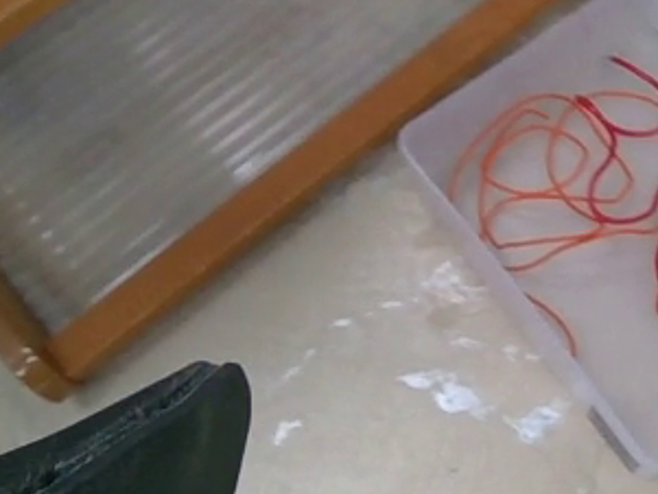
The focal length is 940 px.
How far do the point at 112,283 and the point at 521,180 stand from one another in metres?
0.19

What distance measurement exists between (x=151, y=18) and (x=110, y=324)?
163 mm

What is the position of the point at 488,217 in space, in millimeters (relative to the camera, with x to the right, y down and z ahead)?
(72, -13, 421)

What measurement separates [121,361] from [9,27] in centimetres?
17.1

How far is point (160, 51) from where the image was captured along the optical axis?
490 mm

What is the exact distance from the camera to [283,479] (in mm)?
411

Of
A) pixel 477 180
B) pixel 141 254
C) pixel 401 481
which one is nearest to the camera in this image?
pixel 401 481

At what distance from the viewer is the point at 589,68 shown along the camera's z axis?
431mm

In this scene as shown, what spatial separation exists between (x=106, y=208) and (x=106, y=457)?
366 mm

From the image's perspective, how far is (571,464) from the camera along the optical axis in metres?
0.39

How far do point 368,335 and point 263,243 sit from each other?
6.6 cm

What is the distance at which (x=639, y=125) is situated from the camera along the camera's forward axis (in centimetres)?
42.1

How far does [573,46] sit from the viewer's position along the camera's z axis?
0.41 m

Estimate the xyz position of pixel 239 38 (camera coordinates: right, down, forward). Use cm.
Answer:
(-4.1, -10.3, 48.4)

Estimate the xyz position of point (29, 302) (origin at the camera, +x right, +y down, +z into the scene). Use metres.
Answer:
(-0.126, 0.024, 0.454)

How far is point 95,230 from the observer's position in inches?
18.32

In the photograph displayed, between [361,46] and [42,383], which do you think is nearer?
[42,383]

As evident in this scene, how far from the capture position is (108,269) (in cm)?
45.7

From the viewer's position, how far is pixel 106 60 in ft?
1.62

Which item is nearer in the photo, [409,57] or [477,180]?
[477,180]

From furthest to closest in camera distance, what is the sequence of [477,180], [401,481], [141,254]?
[141,254]
[477,180]
[401,481]

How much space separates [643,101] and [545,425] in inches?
6.24
